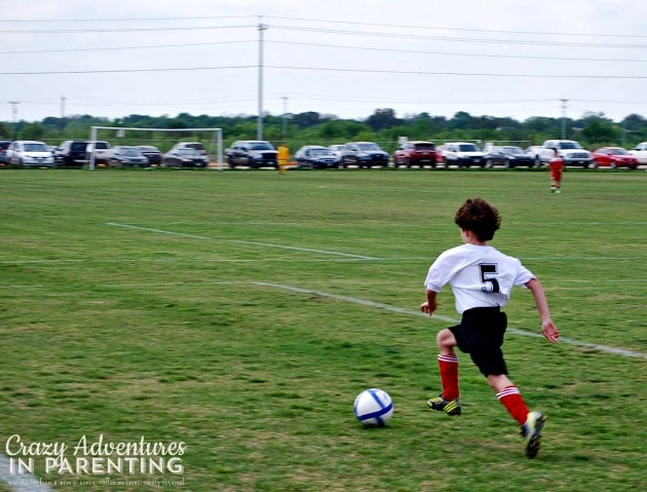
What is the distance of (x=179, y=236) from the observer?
18.0 metres

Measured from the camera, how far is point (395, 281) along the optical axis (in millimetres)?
12516

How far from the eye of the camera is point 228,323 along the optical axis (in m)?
9.59

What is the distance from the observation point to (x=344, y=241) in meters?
17.4

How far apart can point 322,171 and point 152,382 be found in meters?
52.3

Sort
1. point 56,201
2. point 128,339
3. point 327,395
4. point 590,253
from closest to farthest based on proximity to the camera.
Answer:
point 327,395, point 128,339, point 590,253, point 56,201

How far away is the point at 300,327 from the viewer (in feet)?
30.7

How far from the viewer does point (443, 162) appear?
65.0 metres

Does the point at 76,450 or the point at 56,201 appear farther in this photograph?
the point at 56,201

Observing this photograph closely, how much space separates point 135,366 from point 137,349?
0.63 meters

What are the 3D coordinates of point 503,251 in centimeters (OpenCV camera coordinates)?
(272, 8, 1600)

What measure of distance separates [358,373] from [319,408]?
1071 millimetres

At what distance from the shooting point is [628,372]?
7730 millimetres

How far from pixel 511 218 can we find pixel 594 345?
1451 centimetres

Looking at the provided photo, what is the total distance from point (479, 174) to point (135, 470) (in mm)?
49557

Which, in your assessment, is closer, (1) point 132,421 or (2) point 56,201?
(1) point 132,421

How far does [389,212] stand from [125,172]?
29.8 meters

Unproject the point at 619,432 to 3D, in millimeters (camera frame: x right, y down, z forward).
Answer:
(1706, 1076, 6109)

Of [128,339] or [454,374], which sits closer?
[454,374]

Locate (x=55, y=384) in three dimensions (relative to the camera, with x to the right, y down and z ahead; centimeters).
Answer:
(-178, 92, 706)

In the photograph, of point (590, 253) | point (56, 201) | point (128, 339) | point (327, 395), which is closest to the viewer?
point (327, 395)

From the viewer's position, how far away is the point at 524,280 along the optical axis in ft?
19.7

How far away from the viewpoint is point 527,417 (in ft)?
18.5
